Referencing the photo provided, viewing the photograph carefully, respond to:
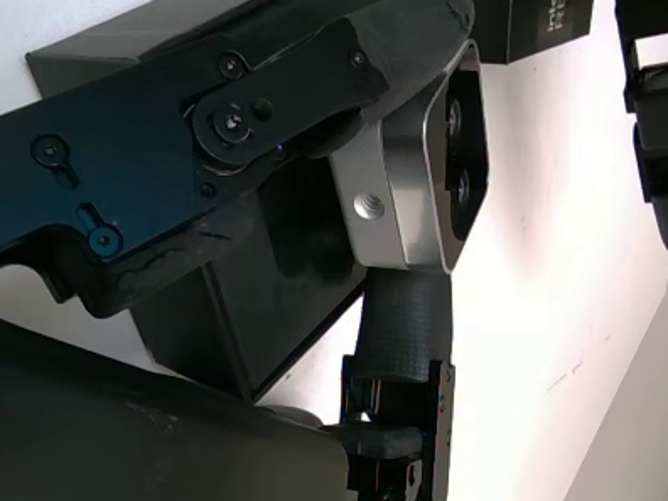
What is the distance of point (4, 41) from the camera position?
0.468 feet

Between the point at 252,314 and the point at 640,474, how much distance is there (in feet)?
2.159

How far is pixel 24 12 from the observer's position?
0.145 metres

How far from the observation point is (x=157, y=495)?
0.230 ft

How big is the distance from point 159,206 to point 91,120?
0.041 ft

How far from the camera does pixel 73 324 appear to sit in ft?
0.465

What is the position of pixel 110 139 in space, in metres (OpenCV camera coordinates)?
(-0.026, -0.013, 0.076)

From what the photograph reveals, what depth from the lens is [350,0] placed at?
0.532 feet

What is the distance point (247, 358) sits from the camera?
14.4 centimetres

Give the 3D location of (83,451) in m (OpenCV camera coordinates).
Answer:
(-0.024, 0.020, 0.063)

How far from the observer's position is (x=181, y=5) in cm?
15.3

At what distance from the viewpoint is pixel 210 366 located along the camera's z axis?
0.147 m

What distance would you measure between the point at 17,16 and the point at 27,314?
0.066m

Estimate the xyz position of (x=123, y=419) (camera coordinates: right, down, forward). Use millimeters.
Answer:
(-22, 17, 66)

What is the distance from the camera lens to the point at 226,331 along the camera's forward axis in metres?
0.139
